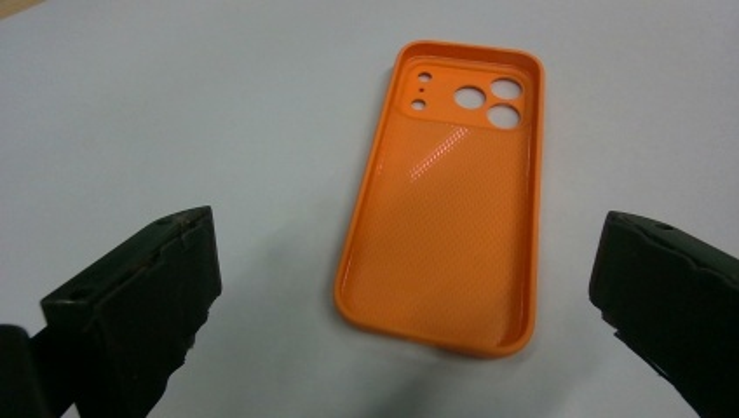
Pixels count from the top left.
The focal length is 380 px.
### Find the real distance, not the image one, between the surface at (377, 201) and the orange phone case at (445, 197). (Unit: cm) Return JSON.
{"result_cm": 3.1}

### What's the range from the camera to the orange phone case at (445, 197) in cm? Return JSON.
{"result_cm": 17.1}

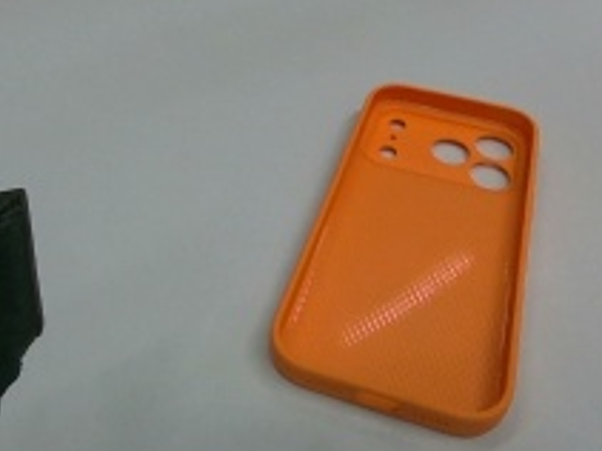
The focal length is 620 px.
### Find the real distance, not the image one, between the surface at (446, 409) and the case at (415, 266). (Unit: cm) Return JSON.
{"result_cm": 5.9}

### What's the range from the camera to the case at (415, 266) in cm? Return JSON.
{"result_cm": 22.6}

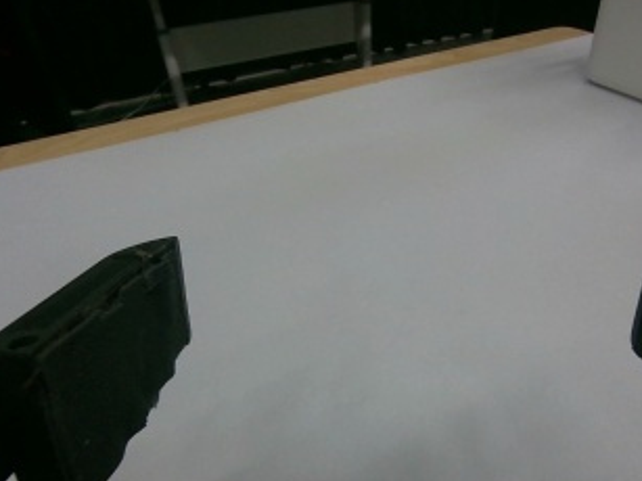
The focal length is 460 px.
### Find the real distance, not the image one, between the surface at (159, 162) and the surface at (563, 208). (Unit: cm) Return JSON.
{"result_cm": 29.1}

### What's the range from the camera to the surface at (563, 208) in cm? Return JSON.
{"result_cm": 27.6}

